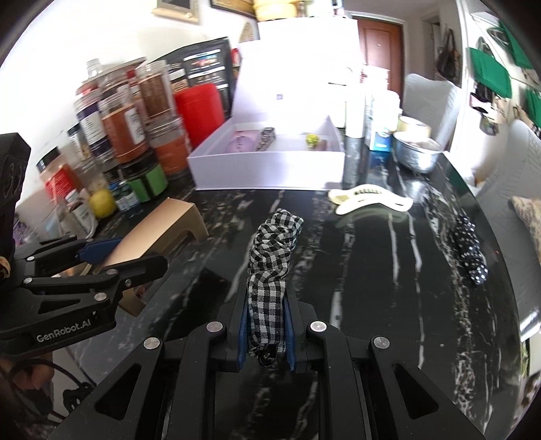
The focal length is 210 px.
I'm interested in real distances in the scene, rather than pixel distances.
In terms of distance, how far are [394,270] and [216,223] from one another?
213 mm

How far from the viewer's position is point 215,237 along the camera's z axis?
241 millimetres

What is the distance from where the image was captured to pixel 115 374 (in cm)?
4.5

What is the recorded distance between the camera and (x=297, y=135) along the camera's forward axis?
429mm

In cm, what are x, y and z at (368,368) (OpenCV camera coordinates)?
(3.9, 5.3, 6.1)

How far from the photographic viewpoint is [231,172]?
11.31 inches

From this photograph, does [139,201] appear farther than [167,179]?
No

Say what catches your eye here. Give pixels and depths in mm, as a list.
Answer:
- checked scrunchie (272, 257): 114 mm

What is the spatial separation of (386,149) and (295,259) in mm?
327

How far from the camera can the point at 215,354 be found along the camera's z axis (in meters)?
0.067

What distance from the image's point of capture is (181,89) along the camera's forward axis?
0.383 metres

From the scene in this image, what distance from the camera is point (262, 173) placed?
0.280m

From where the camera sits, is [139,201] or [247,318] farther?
[139,201]

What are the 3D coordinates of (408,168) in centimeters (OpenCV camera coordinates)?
(25.4, -11.3, 29.7)

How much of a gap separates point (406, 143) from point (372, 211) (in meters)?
0.158

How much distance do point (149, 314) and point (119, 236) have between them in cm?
16.5

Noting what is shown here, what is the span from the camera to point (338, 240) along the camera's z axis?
21.6 centimetres

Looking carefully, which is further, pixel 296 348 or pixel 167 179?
pixel 167 179
